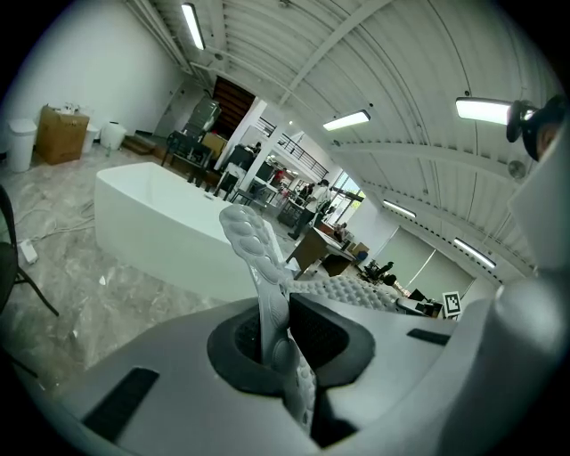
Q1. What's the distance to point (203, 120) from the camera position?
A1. 2.563m from the camera.

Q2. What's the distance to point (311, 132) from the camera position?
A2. 3.334m from the camera.

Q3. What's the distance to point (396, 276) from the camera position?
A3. 4.163m from the camera.

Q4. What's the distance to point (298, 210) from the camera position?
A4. 4.240m from the camera.

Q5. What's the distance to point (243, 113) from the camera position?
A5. 3.365m from the camera.

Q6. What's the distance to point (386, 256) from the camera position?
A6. 4.749m from the camera.

